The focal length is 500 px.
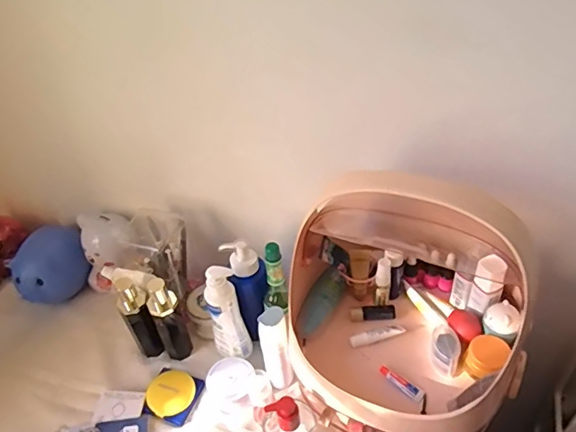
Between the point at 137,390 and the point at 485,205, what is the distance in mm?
616

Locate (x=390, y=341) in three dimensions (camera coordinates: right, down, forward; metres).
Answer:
(0.142, 0.174, 0.689)

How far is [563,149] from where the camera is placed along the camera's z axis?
0.65 metres

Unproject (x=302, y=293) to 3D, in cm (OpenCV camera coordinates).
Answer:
(2.1, 11.2, 71.3)

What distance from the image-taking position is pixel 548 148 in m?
0.66

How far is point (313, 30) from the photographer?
782 millimetres

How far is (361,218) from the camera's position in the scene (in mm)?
763

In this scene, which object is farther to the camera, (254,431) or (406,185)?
(254,431)

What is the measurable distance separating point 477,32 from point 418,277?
1.131ft

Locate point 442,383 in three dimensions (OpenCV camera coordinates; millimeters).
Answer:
(200, 218, 642)

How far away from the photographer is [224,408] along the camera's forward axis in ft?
2.49

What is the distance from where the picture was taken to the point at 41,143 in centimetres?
120.0

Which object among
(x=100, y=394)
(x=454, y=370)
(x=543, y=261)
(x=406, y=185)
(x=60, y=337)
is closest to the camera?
(x=406, y=185)

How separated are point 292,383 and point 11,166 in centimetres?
89.6

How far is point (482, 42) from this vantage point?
0.63 metres

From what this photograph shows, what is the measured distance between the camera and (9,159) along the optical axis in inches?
46.48

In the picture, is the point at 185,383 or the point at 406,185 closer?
the point at 406,185

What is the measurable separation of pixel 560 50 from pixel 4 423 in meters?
0.97

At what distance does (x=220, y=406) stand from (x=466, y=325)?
385 millimetres

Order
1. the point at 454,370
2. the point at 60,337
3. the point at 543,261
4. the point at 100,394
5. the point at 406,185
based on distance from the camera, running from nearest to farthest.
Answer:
the point at 406,185 → the point at 454,370 → the point at 543,261 → the point at 100,394 → the point at 60,337

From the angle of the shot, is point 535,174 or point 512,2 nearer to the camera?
point 512,2

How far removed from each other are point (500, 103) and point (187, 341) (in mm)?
616

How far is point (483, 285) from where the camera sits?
64.5 cm
